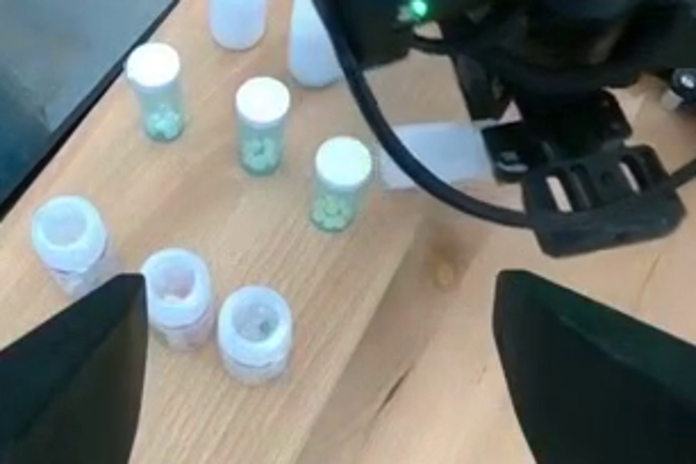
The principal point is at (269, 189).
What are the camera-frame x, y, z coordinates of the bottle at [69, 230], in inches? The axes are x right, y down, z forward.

(-3.9, 0.9, 13.6)

